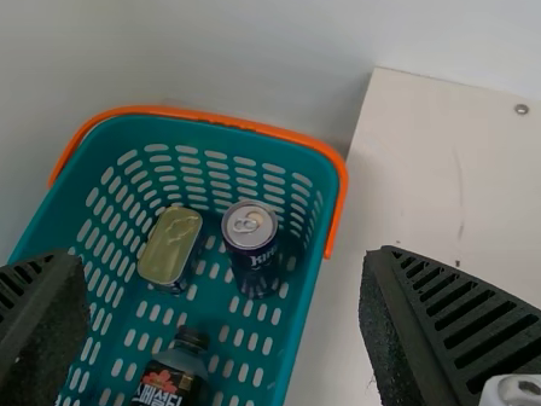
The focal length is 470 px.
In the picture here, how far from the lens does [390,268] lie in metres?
0.109

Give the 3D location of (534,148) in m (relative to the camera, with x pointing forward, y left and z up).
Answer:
(0.504, -0.278, 0.058)

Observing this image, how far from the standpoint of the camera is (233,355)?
54.7 centimetres

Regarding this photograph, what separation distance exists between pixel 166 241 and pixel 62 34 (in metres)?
0.257

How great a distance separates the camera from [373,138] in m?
0.518

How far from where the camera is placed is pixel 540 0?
1.448ft

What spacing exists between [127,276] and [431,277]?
0.510m

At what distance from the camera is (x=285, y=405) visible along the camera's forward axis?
39.1 cm

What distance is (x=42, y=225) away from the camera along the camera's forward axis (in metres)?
0.416

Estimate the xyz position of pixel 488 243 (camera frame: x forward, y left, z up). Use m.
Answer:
(0.455, -0.208, -0.039)

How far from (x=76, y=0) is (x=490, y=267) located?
50.8 centimetres

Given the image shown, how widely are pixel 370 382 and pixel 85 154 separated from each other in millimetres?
339

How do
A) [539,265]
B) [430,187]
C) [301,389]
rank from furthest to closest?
[430,187]
[539,265]
[301,389]

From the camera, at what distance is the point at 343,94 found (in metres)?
0.618

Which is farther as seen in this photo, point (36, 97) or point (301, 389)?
point (36, 97)

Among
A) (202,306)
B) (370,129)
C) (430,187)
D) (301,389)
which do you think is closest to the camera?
(301,389)

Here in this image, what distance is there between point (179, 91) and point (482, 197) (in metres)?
0.451

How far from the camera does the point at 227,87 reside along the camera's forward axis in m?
0.674

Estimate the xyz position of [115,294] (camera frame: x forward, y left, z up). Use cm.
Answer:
(54.5, 18.3, -10.7)

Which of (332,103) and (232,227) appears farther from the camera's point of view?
(332,103)

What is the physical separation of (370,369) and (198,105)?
1.575 feet

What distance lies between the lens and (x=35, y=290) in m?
0.096

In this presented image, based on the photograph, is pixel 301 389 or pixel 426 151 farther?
pixel 426 151
